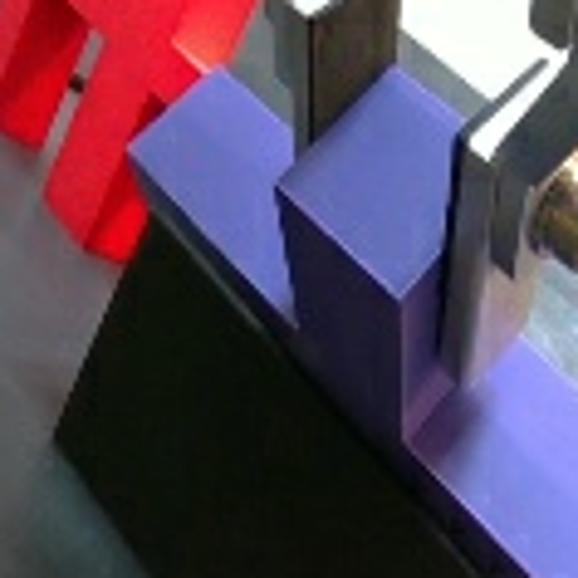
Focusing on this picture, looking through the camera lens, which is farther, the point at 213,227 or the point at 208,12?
the point at 208,12

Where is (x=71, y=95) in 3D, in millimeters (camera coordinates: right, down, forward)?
(-129, -85, 487)

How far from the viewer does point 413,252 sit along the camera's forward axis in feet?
0.409

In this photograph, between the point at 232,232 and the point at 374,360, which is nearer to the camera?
the point at 374,360

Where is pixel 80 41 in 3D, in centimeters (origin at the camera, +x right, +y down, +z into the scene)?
(-9.0, -8.0, 35.6)

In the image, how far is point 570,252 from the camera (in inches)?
4.30

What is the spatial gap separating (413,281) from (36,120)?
0.891 feet

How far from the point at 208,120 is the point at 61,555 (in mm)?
86

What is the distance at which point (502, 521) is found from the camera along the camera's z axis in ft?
0.439

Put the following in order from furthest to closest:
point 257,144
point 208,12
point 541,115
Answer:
1. point 208,12
2. point 257,144
3. point 541,115

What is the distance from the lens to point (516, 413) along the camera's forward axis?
14.5 centimetres

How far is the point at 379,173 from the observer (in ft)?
0.438

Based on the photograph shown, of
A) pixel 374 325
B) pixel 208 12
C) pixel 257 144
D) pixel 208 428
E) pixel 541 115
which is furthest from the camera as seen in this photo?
pixel 208 12

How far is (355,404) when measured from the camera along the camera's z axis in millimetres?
149

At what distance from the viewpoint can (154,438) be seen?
0.172 metres

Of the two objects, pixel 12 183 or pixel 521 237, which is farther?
pixel 12 183

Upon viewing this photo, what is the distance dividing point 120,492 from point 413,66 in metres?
0.411

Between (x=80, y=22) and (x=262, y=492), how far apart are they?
0.794ft

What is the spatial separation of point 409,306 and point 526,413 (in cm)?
3.8

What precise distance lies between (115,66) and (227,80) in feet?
0.368

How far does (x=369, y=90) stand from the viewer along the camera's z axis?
14.3cm

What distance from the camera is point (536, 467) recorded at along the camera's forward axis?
139 mm

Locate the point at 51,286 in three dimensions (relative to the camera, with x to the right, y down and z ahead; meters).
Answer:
(-0.076, 0.000, 0.256)
